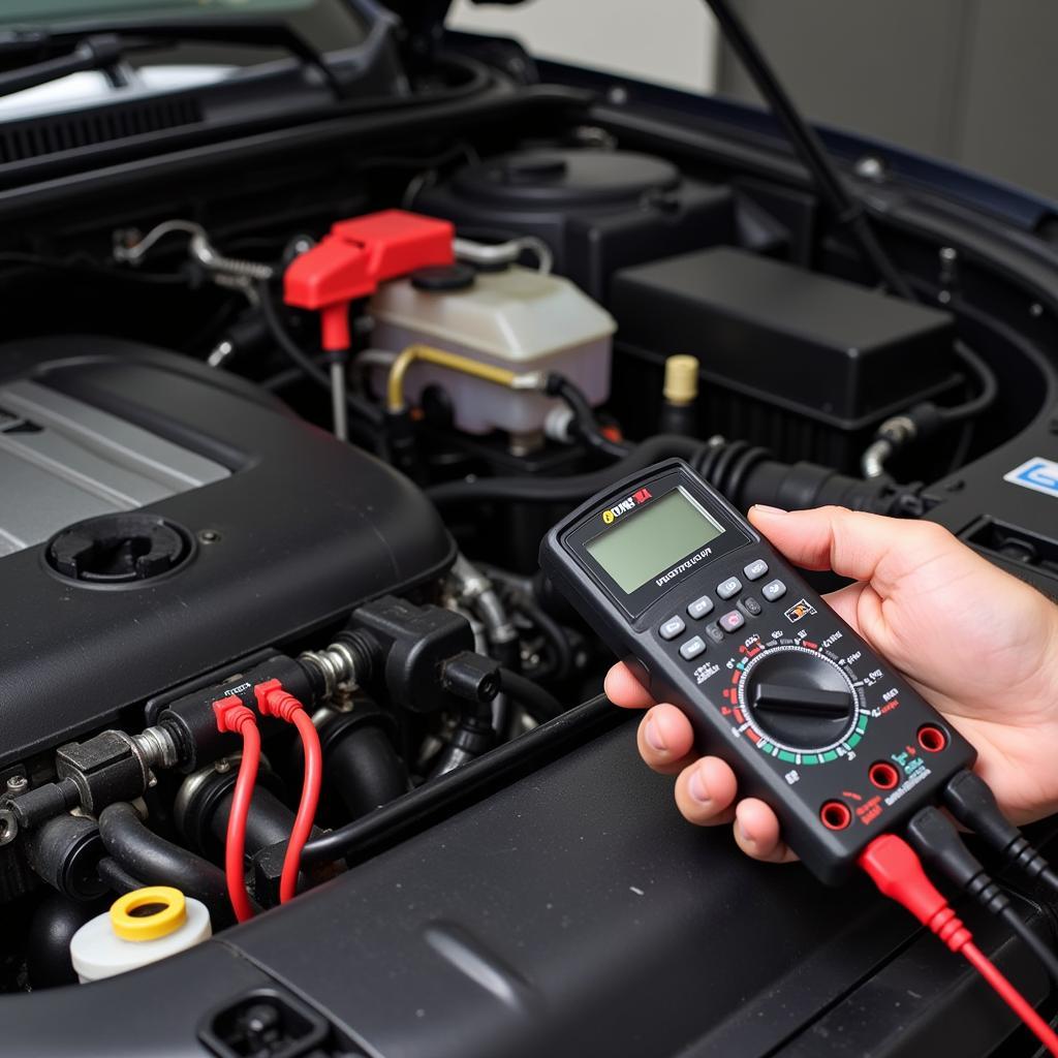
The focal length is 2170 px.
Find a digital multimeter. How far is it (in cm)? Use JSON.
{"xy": [753, 662], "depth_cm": 90.3}
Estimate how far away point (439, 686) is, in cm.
103.8
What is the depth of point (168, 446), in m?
1.187
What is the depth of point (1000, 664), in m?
0.941
